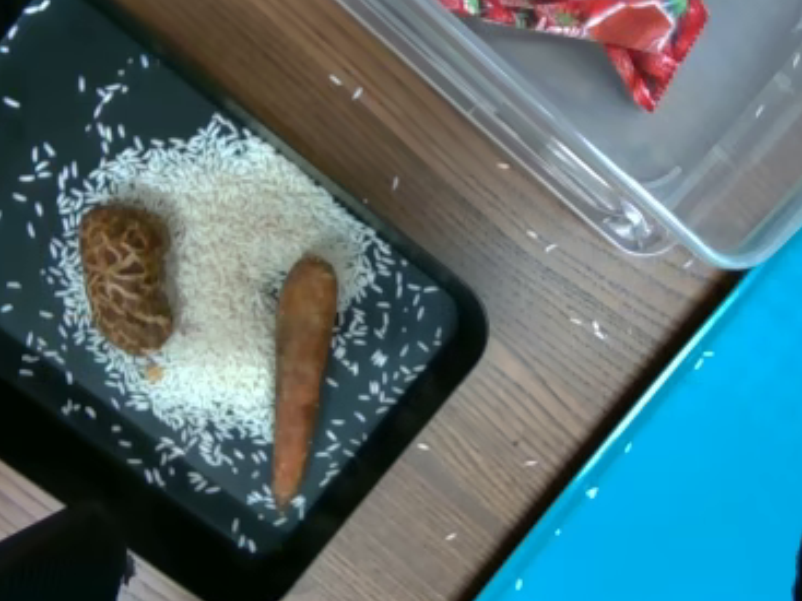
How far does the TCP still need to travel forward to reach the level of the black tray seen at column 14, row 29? 0.265 m or so.
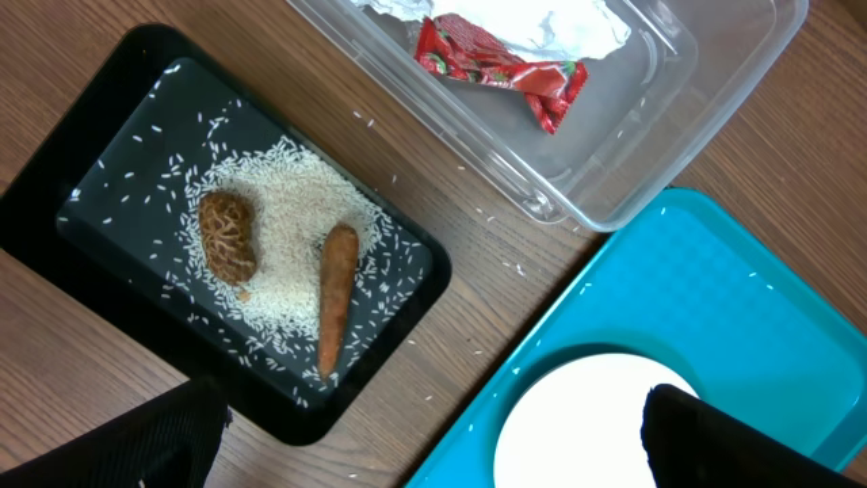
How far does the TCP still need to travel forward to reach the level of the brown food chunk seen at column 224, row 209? 0.217 m or so.
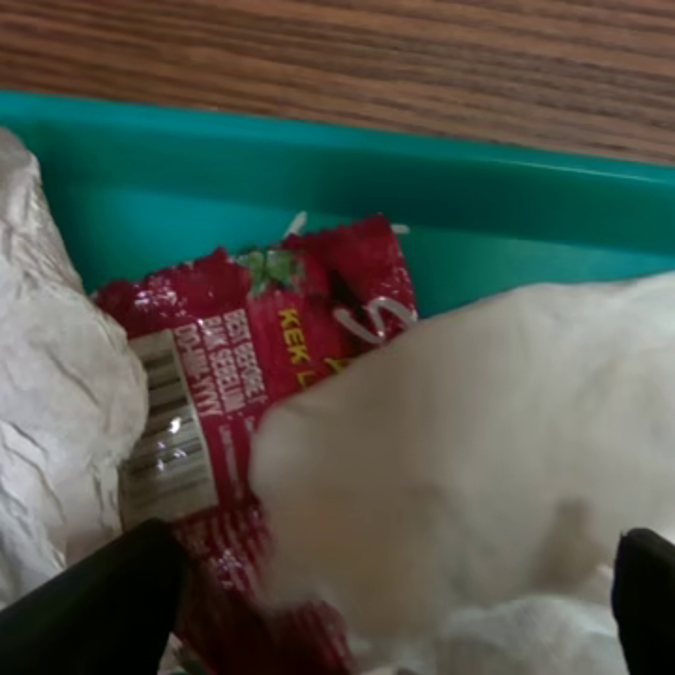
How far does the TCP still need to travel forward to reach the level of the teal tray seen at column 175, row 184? 0.055 m or so.
